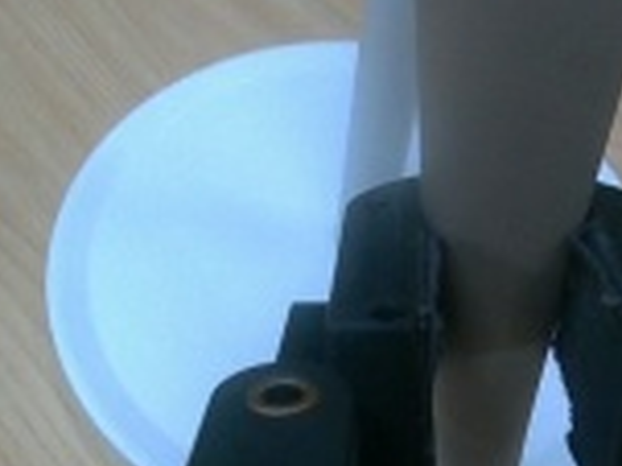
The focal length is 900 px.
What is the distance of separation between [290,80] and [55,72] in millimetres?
97

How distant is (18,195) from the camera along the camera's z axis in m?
0.337

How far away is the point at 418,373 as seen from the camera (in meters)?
0.076

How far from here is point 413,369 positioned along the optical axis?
76mm

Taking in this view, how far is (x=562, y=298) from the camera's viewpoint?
3.73 inches

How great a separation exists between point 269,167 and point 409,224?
0.802ft

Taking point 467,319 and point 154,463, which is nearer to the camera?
point 467,319

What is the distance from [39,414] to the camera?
28.5 cm

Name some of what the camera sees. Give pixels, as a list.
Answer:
- pole [372,76]

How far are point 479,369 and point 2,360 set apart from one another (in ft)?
0.749

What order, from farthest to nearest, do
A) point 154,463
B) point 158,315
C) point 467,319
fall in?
point 158,315, point 154,463, point 467,319

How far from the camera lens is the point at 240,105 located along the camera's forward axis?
1.153 ft

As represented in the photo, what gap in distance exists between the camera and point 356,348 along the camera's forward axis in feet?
0.249

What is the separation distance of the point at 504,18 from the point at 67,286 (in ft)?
0.823

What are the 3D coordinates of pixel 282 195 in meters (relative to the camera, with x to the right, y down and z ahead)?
(-0.009, -0.013, 0.326)

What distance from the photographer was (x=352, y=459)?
0.065 m

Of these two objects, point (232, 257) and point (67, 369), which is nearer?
point (67, 369)

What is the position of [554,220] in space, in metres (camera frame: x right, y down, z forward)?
(0.024, -0.001, 0.086)
